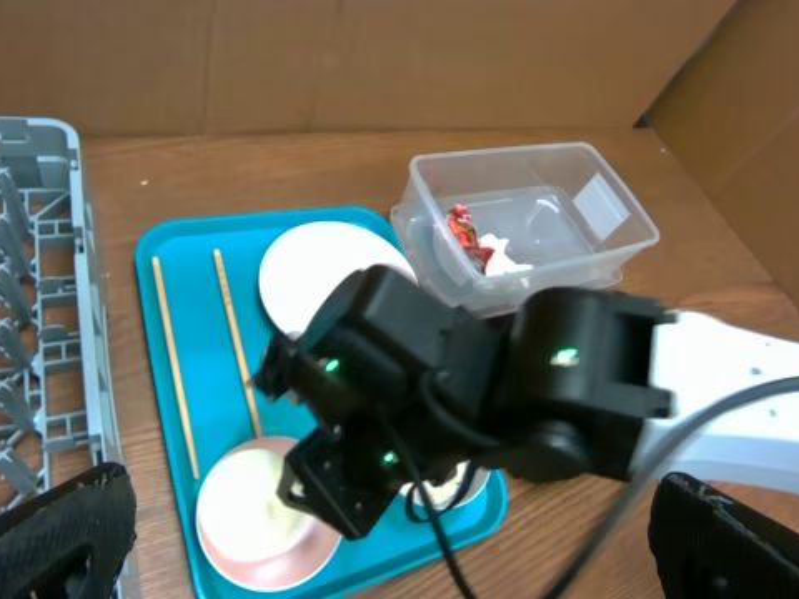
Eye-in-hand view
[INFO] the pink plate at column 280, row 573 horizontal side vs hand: left
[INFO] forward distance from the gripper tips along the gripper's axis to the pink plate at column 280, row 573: 8 in
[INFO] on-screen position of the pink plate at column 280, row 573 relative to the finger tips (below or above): below
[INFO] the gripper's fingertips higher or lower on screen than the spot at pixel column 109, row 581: higher
